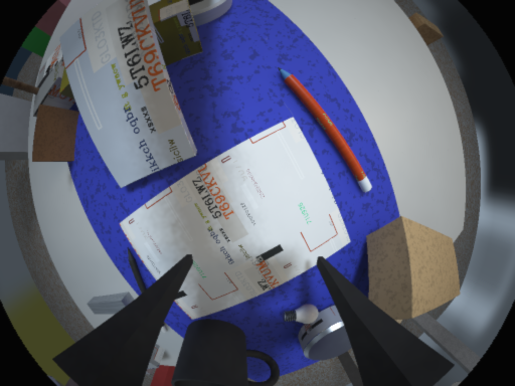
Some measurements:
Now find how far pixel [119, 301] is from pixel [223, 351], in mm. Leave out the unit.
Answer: 124
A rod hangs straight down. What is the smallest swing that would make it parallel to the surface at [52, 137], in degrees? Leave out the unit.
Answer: 12
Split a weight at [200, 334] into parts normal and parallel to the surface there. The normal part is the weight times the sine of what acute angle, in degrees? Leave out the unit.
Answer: 0
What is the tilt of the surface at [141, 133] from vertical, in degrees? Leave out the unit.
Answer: 59
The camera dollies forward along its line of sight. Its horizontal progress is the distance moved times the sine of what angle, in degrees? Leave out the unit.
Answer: 8
